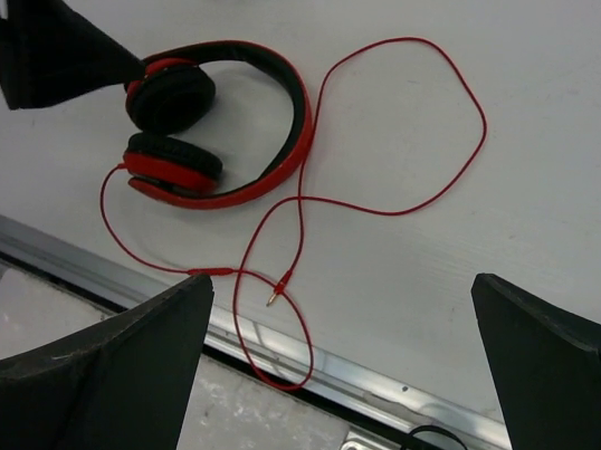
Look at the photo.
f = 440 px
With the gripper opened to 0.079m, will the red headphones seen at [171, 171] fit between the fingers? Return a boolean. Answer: false
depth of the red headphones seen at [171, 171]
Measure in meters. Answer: 0.383m
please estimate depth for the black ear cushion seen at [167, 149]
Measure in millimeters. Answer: 382mm
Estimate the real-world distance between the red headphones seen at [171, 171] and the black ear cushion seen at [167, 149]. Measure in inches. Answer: 0.8in
